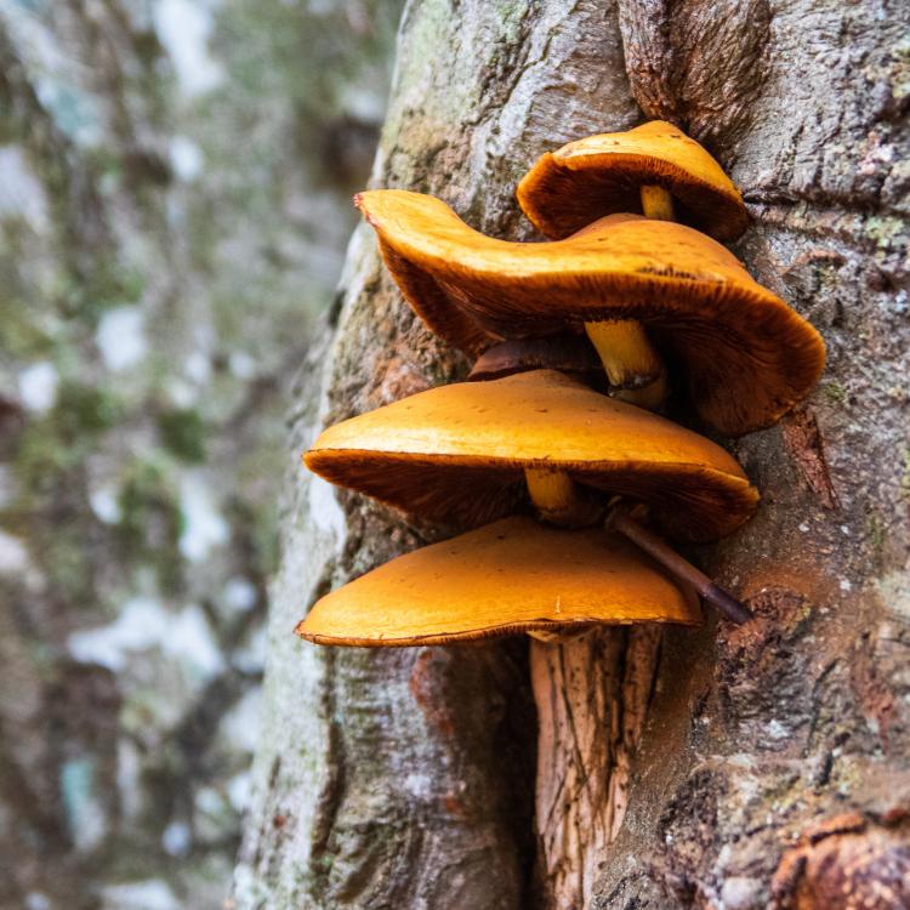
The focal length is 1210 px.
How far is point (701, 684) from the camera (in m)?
0.27
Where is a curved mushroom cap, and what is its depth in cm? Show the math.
Position in the image: (609, 284)
Edge pixels: (362, 208), (824, 360)
Size in the image = √((824 − 362)² + (360 − 208)²) = 486 px
Real size ≈ 9.8 cm
Depth = focal length × real size / size in the image = 1210 × 9.8 / 486 = 24.4 cm
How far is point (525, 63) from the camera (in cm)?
31.6
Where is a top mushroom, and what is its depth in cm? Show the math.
Position in the image: (625, 181)
Edge pixels: (523, 181), (734, 186)
Size in the image = √((734 − 523)² + (186 − 181)²) = 211 px
Real size ≈ 4.8 cm
Depth = focal length × real size / size in the image = 1210 × 4.8 / 211 = 27.5 cm
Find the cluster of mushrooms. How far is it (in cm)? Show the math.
Position in the image: (570, 402)
Edge pixels: (436, 642), (705, 151)
Size in the image = √((705 − 436)² + (642 − 151)²) = 560 px
Real size ≈ 12.1 cm
Depth = focal length × real size / size in the image = 1210 × 12.1 / 560 = 26.1 cm
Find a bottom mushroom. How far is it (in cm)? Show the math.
Position in the image: (500, 590)
Edge pixels: (307, 615), (689, 590)
Size in the image = √((689 − 307)² + (615 − 590)²) = 383 px
Real size ≈ 8.3 cm
Depth = focal length × real size / size in the image = 1210 × 8.3 / 383 = 26.2 cm
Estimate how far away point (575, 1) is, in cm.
31.2
